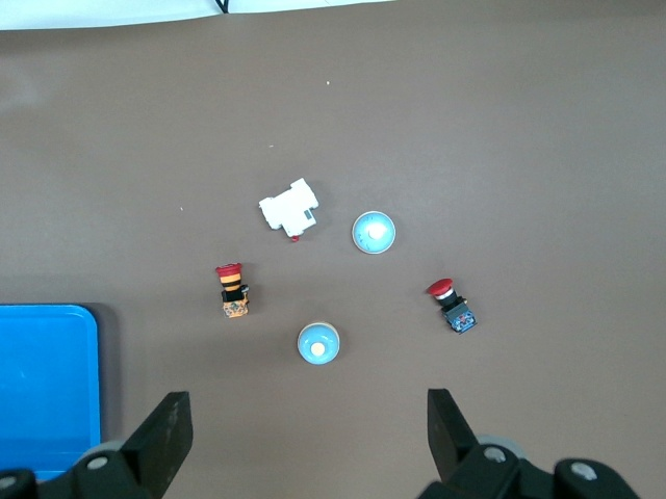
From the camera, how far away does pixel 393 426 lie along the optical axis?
2.041 ft

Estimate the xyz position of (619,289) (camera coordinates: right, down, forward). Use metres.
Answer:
(0.435, 0.059, 0.610)

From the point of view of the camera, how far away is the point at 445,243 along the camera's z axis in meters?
0.61

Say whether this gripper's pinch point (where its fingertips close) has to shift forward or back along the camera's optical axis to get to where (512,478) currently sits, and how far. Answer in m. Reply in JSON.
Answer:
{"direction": "back", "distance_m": 0.068}

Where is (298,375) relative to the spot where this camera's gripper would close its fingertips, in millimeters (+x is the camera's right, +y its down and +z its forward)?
(-47, 133, 458)

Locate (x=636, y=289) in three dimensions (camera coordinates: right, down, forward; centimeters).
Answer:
(46.1, 5.9, 61.0)

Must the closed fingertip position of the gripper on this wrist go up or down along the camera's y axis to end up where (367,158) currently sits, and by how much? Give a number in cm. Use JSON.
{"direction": "up", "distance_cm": 20.0}

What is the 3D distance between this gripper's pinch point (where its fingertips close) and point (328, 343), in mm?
424

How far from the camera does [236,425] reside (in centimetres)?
62.4

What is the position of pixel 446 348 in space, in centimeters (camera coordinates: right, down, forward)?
(17.1, 15.0, 61.7)

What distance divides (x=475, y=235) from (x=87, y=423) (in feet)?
2.18

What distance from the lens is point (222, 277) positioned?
587mm

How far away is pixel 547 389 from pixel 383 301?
28.9cm

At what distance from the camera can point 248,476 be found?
62.7 centimetres

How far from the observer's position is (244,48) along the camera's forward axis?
60.4cm

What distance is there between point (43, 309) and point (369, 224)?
0.50 m

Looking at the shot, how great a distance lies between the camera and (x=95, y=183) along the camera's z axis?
61.4 centimetres

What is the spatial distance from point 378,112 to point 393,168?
88mm

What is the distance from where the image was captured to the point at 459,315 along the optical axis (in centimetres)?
58.9

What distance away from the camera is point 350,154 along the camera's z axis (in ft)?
2.00

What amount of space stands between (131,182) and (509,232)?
58.1cm

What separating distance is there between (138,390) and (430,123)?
609 millimetres
